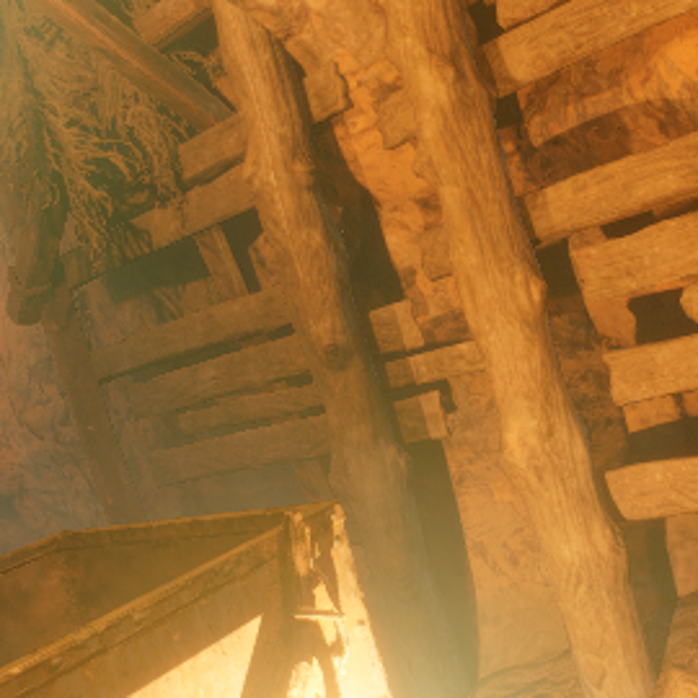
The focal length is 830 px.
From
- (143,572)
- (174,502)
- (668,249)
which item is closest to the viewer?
(143,572)

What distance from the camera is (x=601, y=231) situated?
13.2ft

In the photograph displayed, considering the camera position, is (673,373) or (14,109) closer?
(673,373)

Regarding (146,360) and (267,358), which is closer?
(267,358)

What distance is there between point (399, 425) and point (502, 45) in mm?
2026

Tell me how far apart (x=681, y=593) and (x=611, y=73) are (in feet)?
8.79

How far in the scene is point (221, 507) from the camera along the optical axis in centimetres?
671

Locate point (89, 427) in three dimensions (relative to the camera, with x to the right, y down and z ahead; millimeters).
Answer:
(-1738, 529, 6243)

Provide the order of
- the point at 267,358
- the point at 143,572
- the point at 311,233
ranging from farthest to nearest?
the point at 267,358 > the point at 311,233 > the point at 143,572

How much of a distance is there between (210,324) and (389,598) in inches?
80.1

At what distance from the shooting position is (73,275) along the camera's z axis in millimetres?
6277

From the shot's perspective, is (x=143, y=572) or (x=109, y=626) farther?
(x=143, y=572)

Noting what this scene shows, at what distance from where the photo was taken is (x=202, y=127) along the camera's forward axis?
521cm

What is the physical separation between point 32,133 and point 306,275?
196 centimetres

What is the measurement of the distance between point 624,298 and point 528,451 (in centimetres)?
109

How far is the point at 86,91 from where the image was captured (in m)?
5.24

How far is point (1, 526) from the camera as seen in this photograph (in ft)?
29.2

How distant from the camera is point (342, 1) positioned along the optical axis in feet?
13.7

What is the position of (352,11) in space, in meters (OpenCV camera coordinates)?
(0.04, -1.71, 4.16)

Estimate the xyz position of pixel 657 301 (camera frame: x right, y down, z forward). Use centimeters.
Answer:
(158, -25, 398)

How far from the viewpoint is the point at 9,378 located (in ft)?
26.3

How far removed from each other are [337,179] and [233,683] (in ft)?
10.6

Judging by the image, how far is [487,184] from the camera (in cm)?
355
